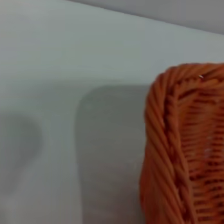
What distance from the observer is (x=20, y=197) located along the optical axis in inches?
9.41

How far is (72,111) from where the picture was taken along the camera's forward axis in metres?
0.285

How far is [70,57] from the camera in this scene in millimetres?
307

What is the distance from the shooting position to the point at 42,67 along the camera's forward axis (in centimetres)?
29.2

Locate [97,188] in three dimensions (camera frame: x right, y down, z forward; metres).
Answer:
(-0.010, 0.052, 0.265)

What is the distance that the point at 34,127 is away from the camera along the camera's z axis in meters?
0.266

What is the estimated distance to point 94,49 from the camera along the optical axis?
32.2cm

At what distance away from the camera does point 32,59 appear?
0.956 feet

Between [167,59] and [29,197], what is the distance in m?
0.180

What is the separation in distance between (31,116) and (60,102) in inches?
1.02

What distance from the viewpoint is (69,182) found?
0.845 ft

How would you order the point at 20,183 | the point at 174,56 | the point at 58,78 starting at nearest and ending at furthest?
the point at 20,183 → the point at 58,78 → the point at 174,56

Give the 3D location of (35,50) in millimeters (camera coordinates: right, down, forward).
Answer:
(-59, -47, 296)

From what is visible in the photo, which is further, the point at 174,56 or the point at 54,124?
the point at 174,56

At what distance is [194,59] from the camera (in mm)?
367

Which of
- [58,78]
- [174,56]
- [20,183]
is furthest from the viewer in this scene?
[174,56]

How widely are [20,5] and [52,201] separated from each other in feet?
0.523

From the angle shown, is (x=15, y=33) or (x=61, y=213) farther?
(x=15, y=33)

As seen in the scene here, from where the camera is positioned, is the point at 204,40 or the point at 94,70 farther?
the point at 204,40

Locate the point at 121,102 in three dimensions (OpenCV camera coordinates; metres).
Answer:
(0.007, -0.007, 0.308)

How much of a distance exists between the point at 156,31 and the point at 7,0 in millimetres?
135

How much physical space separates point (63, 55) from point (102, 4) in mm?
68

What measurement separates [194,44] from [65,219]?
0.214 metres
